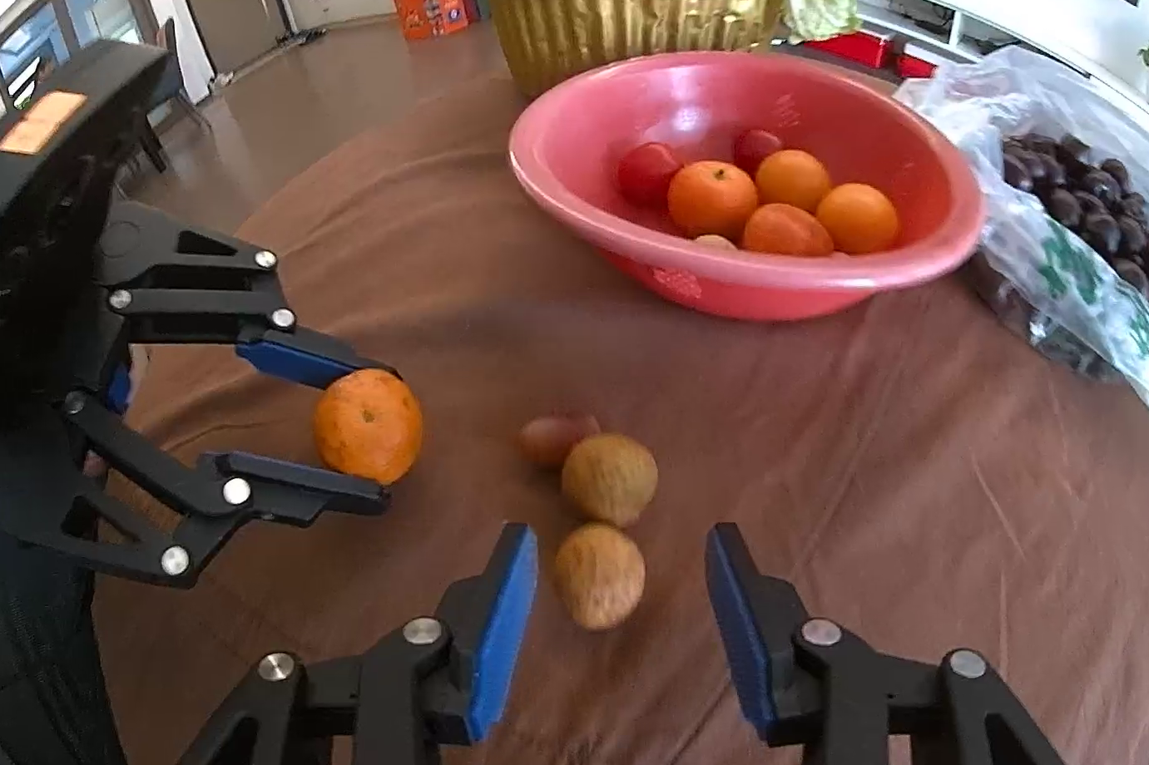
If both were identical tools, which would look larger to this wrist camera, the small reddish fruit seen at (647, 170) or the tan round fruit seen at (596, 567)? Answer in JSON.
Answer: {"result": "the tan round fruit"}
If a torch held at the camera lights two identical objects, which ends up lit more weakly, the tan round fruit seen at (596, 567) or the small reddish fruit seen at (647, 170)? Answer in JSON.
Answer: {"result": "the small reddish fruit"}
